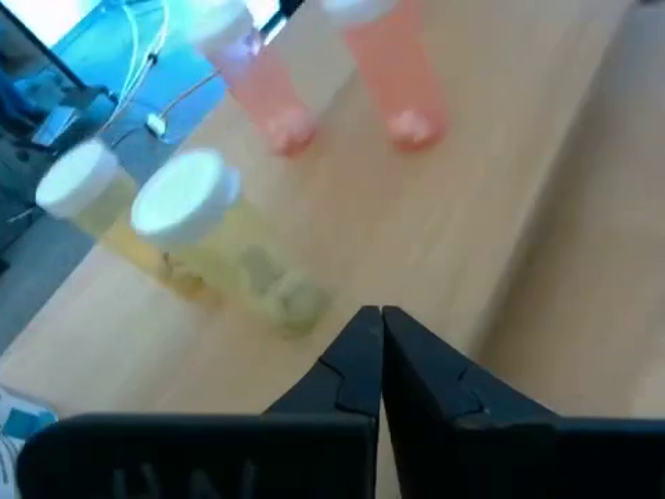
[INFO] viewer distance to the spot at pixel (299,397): 0.06 metres
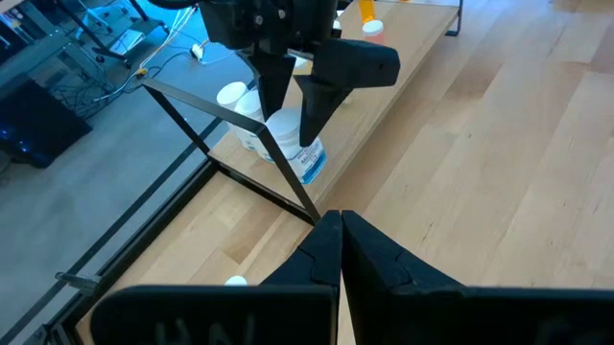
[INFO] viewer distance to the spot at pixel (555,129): 0.36 metres
